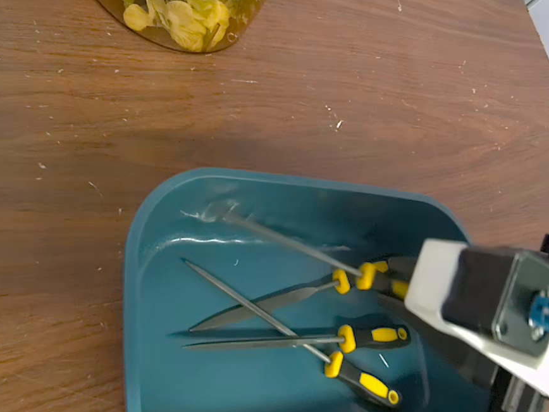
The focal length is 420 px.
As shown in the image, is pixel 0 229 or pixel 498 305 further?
pixel 0 229

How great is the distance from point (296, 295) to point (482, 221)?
0.252 meters

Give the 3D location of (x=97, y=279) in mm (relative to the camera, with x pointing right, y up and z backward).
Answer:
(-102, -40, -239)

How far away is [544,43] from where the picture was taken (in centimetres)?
67.1

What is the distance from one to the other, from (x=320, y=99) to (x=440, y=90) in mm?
178

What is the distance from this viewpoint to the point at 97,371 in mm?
224

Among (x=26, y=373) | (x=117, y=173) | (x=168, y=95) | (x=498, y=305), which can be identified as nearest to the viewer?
(x=498, y=305)

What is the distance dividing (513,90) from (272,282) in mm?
458

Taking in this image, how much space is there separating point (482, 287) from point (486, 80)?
46.2 cm

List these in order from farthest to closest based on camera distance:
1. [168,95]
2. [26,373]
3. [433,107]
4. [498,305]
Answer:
[433,107], [168,95], [26,373], [498,305]

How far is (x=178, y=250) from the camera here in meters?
0.264

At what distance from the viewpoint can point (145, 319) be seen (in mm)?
242

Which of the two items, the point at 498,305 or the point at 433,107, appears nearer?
the point at 498,305

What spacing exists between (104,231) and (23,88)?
9.5 centimetres

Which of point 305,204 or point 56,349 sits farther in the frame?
point 305,204

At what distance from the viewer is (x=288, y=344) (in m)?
0.277

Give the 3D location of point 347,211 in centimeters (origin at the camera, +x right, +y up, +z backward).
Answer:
(4.9, -0.5, -29.4)

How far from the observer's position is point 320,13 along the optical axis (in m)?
0.421

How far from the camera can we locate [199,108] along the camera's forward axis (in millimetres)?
313

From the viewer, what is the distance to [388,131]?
416 mm

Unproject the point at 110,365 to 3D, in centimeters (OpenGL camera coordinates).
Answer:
(-9.1, -8.3, -22.8)

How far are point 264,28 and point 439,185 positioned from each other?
218 millimetres

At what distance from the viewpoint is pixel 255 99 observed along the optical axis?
34.3cm
